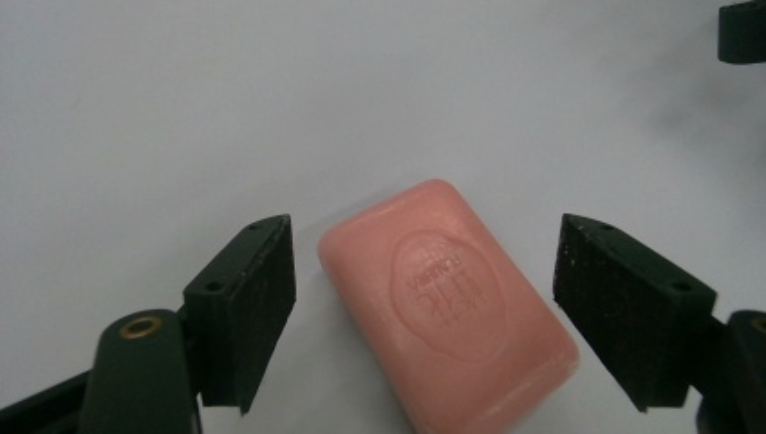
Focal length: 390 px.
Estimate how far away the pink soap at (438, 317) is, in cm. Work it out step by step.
Real size: about 5.0 cm
Edges: (376, 353), (519, 271)
Size in pixels = sqrt((519 - 376)^2 + (353 - 271)^2) = 165 px
Distance from the camera = focal length * real size / size in pixels = 390 * 5.0 / 165 = 11.8 cm
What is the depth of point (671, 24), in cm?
21.9
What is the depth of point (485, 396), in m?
0.105
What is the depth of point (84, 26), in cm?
19.7
